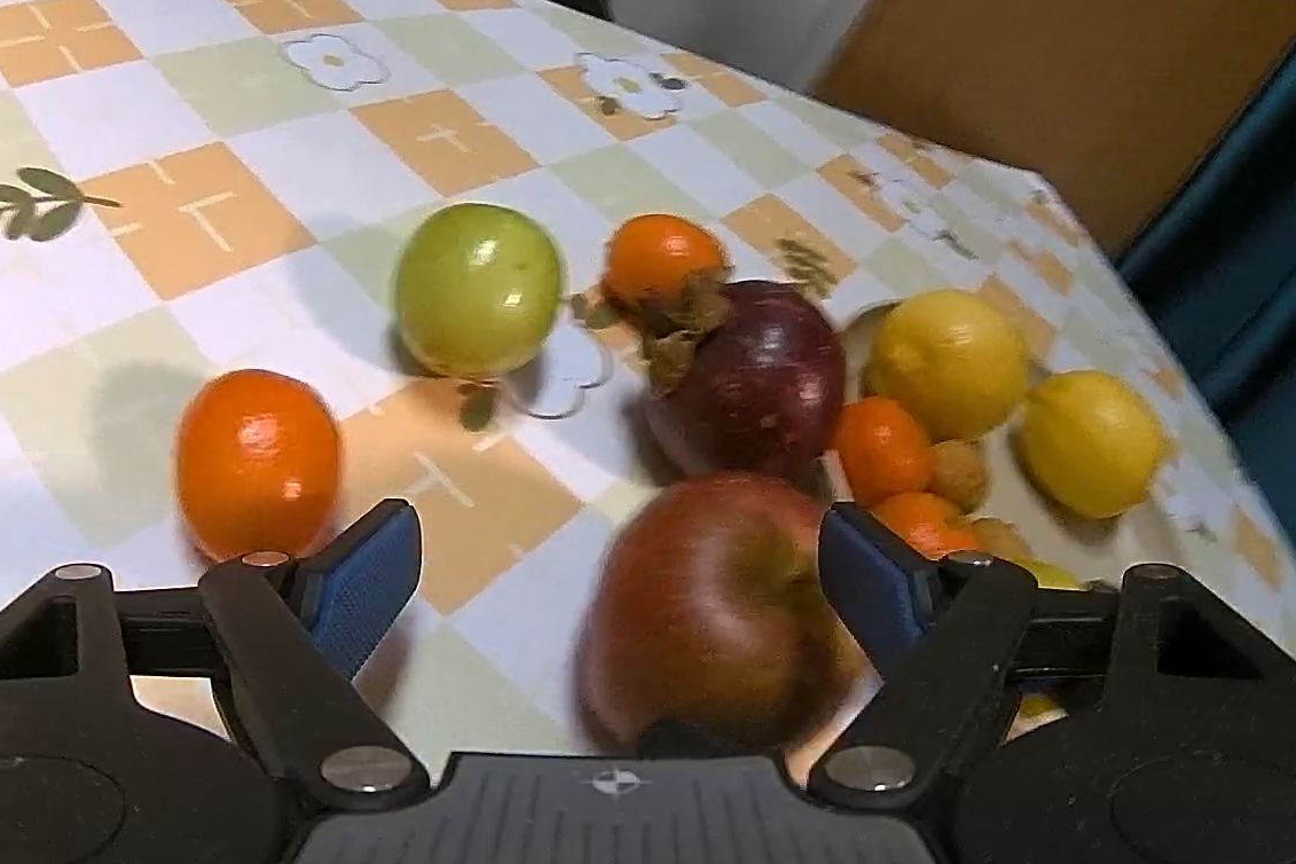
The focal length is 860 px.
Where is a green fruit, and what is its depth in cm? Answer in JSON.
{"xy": [476, 291], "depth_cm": 21.2}
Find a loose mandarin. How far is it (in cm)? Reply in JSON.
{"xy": [258, 463], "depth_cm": 15.5}
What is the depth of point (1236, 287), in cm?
62.1
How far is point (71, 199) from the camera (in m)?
0.211
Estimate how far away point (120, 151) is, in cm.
23.3
